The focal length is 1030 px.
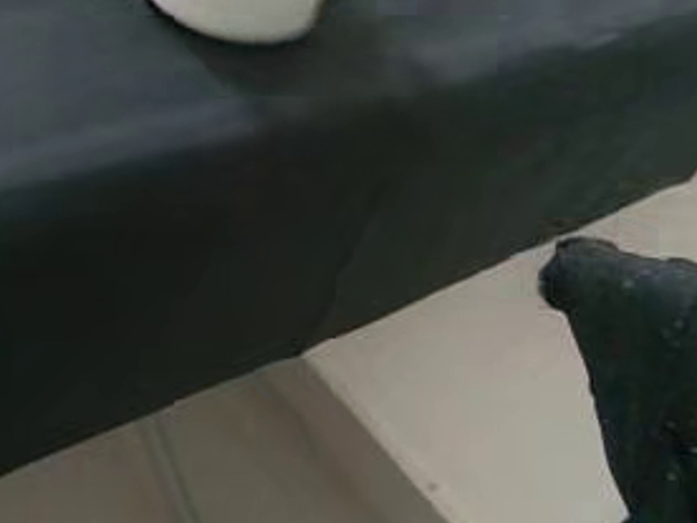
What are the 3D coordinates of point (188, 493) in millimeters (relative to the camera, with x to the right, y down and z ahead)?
(-142, 205, 924)

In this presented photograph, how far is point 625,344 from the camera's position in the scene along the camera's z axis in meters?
0.098

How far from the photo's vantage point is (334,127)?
24.7 centimetres

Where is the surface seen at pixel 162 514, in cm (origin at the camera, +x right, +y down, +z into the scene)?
(-16.3, 22.1, 91.5)

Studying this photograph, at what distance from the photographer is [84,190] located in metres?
0.197

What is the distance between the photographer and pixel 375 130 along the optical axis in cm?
25.8

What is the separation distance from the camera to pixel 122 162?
20.2cm

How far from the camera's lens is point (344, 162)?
255 millimetres

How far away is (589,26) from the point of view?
329 millimetres

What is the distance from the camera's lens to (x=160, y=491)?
36.59 inches

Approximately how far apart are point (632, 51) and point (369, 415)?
71.8 centimetres

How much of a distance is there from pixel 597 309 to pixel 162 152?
0.126m

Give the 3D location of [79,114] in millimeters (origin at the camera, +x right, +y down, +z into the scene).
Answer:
(-56, -30, 208)

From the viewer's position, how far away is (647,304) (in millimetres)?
95
